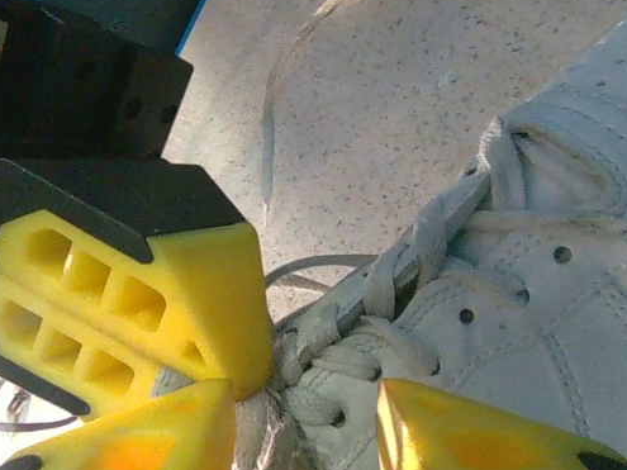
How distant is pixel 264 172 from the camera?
0.374 m

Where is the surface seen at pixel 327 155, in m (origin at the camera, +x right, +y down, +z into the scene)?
(0.009, -0.051, 0.315)

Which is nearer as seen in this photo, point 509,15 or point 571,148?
point 571,148

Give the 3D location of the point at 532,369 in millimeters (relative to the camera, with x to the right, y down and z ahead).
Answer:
(50, 31, 116)

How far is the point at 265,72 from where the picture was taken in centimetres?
41.8

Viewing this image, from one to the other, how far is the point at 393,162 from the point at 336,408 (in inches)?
6.74

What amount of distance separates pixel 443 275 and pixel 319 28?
0.296 metres

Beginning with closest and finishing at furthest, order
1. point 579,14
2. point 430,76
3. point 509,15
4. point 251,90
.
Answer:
point 579,14
point 509,15
point 430,76
point 251,90

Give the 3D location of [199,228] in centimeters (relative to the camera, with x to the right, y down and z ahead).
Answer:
(-2.5, -0.1, 10.8)

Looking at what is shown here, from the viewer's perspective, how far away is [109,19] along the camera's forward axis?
2.100ft

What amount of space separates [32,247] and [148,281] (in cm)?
2.9

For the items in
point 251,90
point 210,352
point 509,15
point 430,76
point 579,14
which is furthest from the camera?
point 251,90

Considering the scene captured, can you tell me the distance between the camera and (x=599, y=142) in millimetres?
111

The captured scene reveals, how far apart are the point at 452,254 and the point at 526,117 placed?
0.128 feet

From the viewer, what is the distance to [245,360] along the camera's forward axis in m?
0.109

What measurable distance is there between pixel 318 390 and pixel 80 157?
87 mm

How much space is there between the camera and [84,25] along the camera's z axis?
12.0 centimetres

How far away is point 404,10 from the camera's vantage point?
29.1 cm

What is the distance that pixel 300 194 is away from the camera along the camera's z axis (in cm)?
32.7

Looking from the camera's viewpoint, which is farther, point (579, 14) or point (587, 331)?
point (579, 14)

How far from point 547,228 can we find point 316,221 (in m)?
0.200

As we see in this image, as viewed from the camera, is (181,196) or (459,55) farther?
(459,55)

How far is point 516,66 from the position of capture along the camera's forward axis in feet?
0.717
